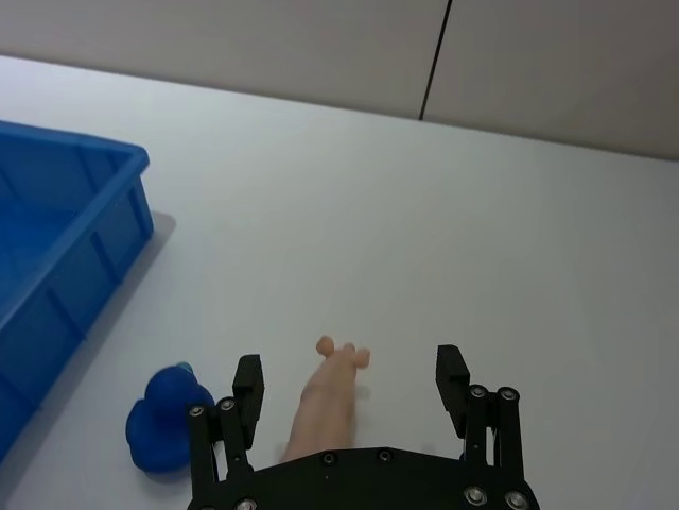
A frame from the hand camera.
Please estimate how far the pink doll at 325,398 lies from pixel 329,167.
260 mm
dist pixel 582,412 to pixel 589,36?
367 mm
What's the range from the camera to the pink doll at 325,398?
209 mm
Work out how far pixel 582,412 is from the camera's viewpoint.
267 mm
